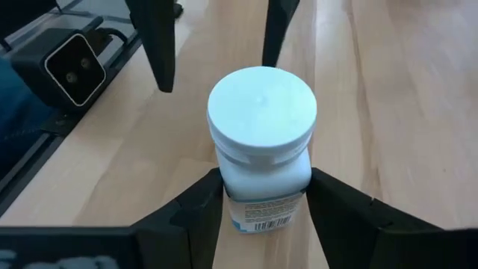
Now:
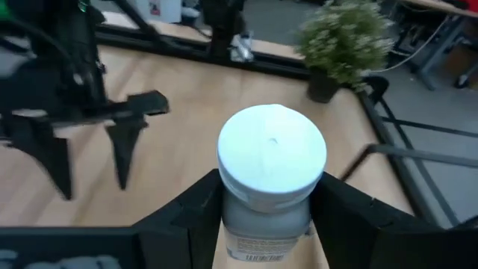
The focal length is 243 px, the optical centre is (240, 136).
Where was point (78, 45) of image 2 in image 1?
out of view
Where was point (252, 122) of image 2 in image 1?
moved
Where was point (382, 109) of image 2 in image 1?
out of view
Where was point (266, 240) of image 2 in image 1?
moved
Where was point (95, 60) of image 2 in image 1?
out of view
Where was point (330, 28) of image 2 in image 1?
out of view
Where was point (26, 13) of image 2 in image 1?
out of view
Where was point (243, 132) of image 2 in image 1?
moved
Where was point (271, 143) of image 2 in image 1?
moved
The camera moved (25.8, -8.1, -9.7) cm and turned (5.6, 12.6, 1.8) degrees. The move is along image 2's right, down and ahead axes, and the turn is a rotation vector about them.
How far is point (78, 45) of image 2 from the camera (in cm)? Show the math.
In image 1: out of view, so can't triangulate
Depth by eye: about 23.9 cm
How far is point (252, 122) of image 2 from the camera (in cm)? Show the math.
In image 1: it moved, so can't triangulate
Depth by eye: about 8.8 cm
